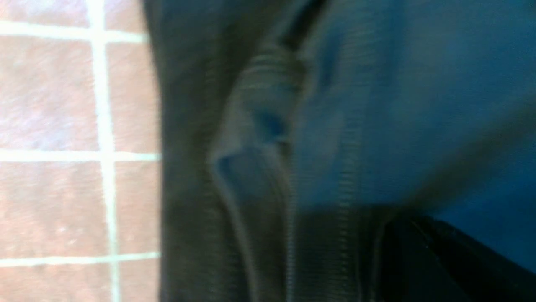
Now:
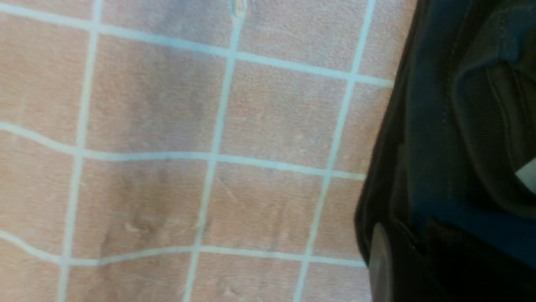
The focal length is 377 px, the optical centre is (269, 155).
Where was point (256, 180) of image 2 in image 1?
[27, 279]
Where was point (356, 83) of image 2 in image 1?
[114, 162]
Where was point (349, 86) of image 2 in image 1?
[106, 166]
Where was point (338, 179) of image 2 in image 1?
[127, 262]
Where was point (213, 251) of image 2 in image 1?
out of view
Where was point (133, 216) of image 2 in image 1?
out of view
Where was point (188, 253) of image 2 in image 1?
out of view
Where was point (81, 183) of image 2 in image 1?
out of view
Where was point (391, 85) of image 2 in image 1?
[160, 159]
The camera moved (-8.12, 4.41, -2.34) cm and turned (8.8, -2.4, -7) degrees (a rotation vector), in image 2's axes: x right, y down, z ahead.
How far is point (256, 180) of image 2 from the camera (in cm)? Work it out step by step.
In image 1: (27, 279)
Lens distortion: small
Corrected for the turn = (27, 279) rotated by (-8.8, 2.4, 7) degrees = (18, 311)
Shift in x = 18 - 256 = -238 px
Pixels from centre = 18 - 269 = -251 px
Depth = (focal length * move right - pixels from centre * move ahead) / shift = (377 * (-8.12) - (-251) * (-2.34)) / (-238) = (-3061.24 - 587.34) / (-238) = -3648.58 / (-238) = 15.3 cm
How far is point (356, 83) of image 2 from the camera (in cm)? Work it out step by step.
In image 1: (114, 162)
Lens distortion: small
Corrected for the turn = (114, 162) rotated by (-8.8, 2.4, 7) degrees = (127, 202)
Shift in x = 127 - 356 = -229 px
Pixels from centre = 127 - 269 = -142 px
Depth = (focal length * move right - pixels from centre * move ahead) / shift = (377 * (-8.12) - (-142) * (-2.34)) / (-229) = (-3061.24 - 332.28) / (-229) = -3393.52 / (-229) = 14.8 cm
